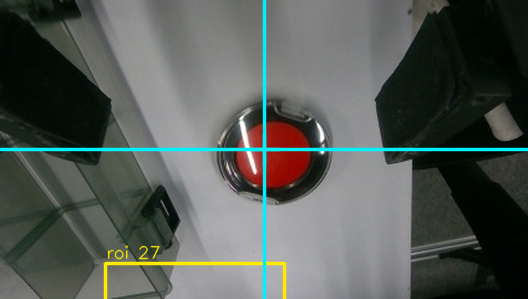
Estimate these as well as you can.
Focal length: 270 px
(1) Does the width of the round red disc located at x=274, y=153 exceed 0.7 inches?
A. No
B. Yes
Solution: B
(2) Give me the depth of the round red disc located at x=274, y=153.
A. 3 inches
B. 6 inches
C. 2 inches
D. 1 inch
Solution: B
